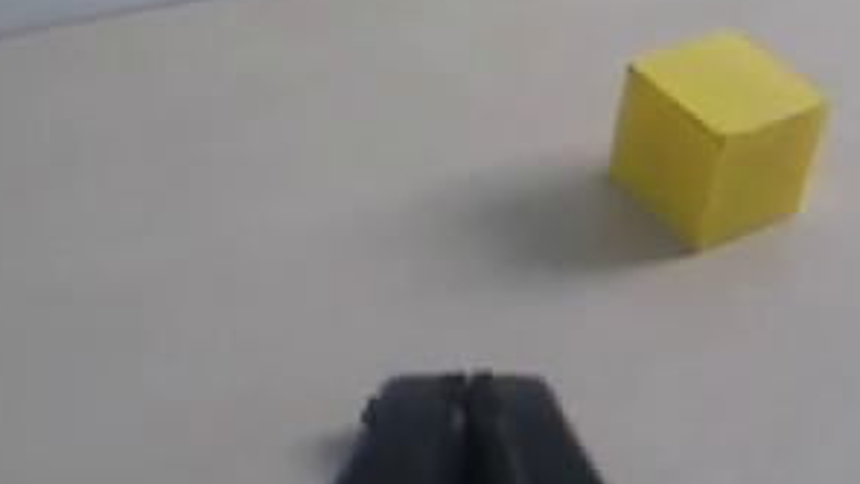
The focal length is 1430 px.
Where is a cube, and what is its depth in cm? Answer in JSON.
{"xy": [721, 135], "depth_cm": 57.1}
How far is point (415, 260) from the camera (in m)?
0.576
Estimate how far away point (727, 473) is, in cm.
49.9
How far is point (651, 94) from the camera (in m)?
0.604
